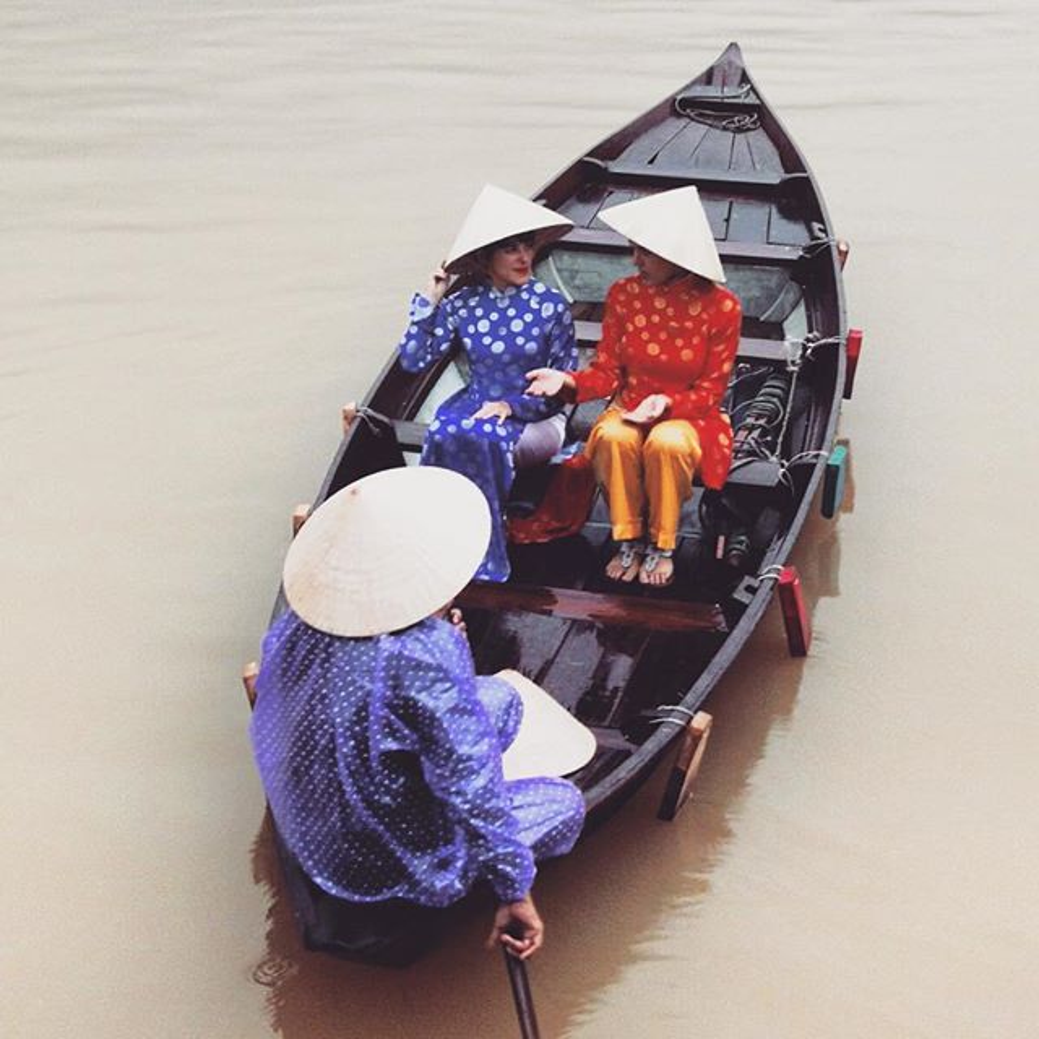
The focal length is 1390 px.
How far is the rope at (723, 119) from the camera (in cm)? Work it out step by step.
Opposite edges: (680, 114), (760, 122)
Actual span ≈ 36.2 cm
Apparent span = √((760 - 680)² + (122 - 114)²) = 80 px
Depth = focal length · actual span / apparent span = 1390 · 36.2 / 80 = 629.0 cm
